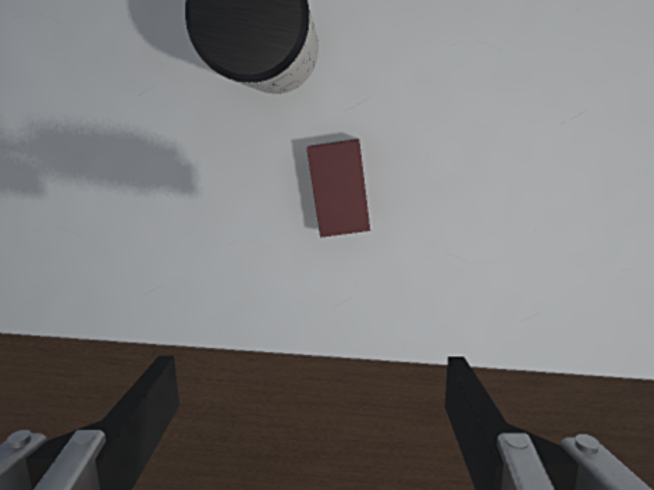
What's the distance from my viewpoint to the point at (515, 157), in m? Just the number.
0.376

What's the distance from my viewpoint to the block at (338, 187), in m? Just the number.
0.358

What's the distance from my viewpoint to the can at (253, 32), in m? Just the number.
0.243

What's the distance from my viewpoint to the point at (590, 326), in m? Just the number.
0.413

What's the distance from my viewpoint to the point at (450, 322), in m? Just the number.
0.415

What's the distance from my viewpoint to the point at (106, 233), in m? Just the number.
0.400

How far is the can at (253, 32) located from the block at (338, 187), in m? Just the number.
0.140

